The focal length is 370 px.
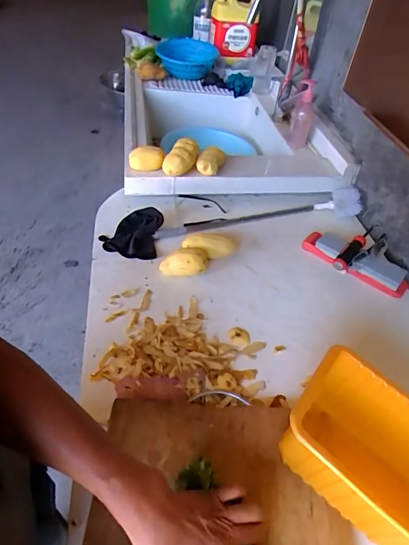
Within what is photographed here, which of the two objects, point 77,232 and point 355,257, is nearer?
point 355,257

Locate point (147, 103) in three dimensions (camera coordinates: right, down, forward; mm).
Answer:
(-228, -678, 1494)

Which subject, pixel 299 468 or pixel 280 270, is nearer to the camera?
pixel 299 468

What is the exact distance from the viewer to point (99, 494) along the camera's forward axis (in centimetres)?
36.3

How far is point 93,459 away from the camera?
37.1cm

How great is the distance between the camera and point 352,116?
3.312 ft

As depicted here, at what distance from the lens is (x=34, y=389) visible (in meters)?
0.39

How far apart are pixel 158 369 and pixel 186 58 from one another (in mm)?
1382

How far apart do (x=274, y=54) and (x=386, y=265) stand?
918 mm

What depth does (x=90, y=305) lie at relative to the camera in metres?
0.73

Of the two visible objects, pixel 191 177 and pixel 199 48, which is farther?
pixel 199 48

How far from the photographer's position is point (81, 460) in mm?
369

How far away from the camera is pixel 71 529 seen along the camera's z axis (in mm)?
472

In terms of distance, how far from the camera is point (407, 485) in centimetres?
52.4

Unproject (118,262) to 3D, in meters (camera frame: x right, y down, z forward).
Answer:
(-0.190, -0.022, 0.824)

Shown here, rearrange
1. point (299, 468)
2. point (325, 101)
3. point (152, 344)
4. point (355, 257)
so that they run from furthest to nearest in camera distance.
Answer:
point (325, 101) > point (355, 257) > point (152, 344) > point (299, 468)

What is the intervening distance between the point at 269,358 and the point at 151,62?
135.7cm

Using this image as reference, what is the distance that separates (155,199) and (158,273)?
0.26 metres

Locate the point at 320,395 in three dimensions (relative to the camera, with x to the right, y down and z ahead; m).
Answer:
(0.178, 0.190, 0.573)

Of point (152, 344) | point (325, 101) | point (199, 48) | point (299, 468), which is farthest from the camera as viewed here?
point (199, 48)

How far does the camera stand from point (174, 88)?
1.50 metres

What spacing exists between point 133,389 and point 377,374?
14.59 inches

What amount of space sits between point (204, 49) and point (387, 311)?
1.39m
